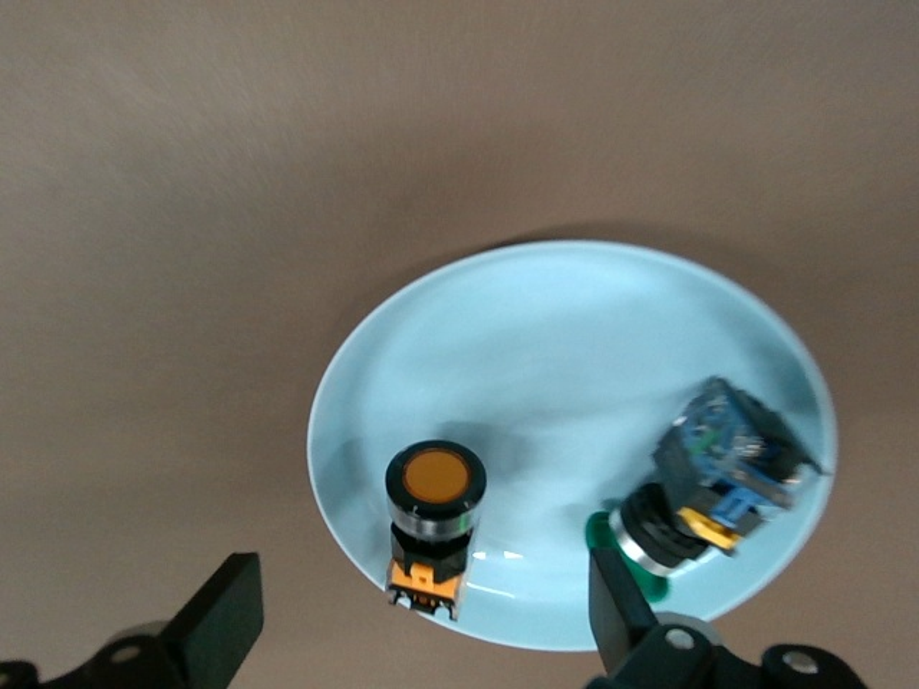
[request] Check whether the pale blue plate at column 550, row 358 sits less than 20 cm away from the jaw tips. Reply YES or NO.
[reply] YES
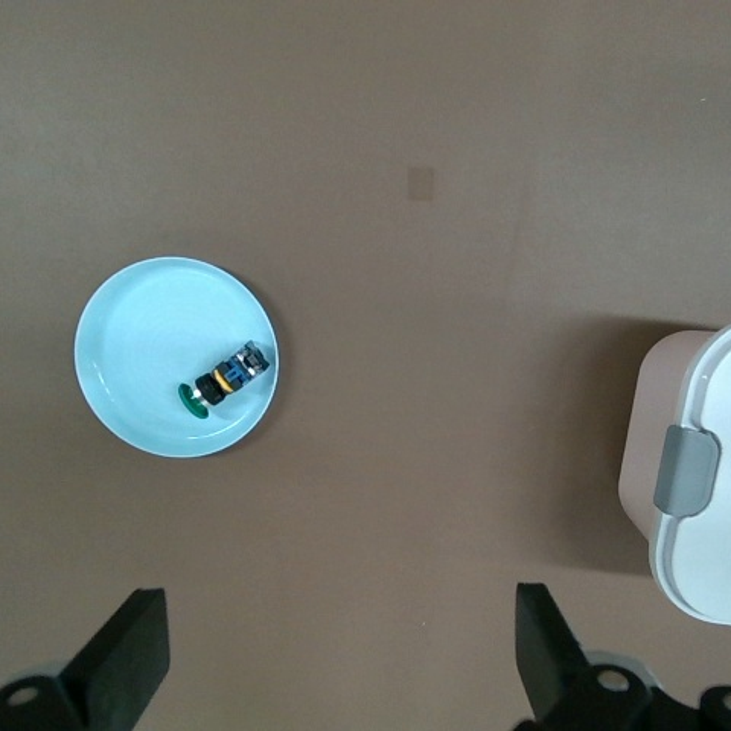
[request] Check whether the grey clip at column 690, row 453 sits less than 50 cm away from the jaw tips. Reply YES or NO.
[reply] YES
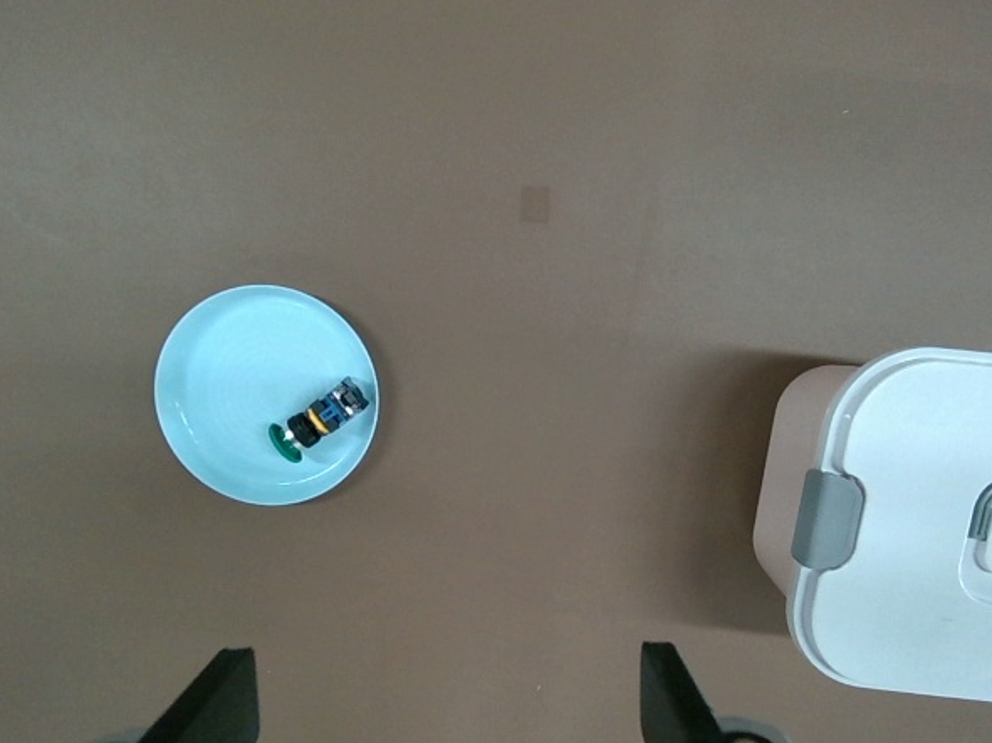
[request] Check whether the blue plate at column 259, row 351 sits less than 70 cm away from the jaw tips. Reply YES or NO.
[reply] YES
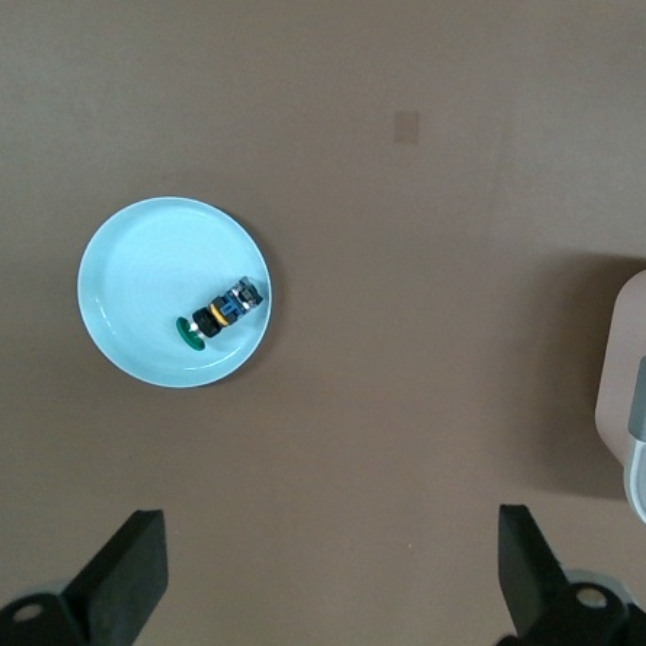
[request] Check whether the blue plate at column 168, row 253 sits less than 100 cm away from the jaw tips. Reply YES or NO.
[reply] YES
